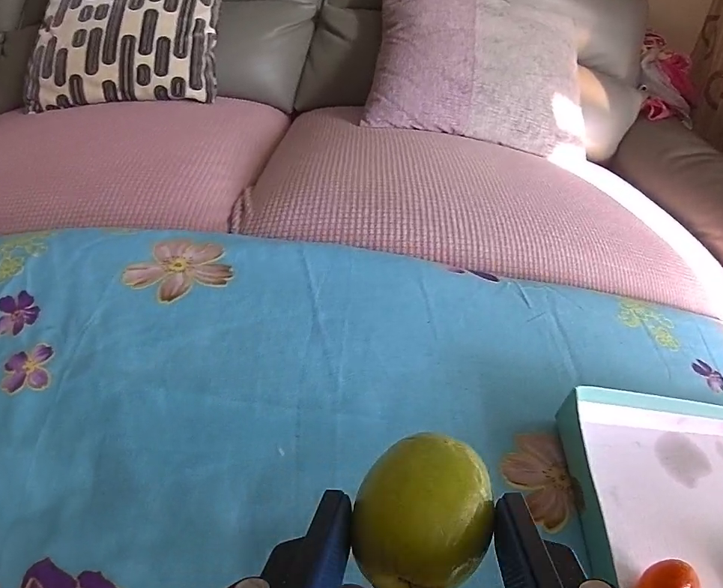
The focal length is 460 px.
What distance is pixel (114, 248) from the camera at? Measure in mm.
352

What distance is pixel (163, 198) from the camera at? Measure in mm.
469

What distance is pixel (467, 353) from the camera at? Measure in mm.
322

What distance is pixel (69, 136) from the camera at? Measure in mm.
560

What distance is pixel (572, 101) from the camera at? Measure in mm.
746

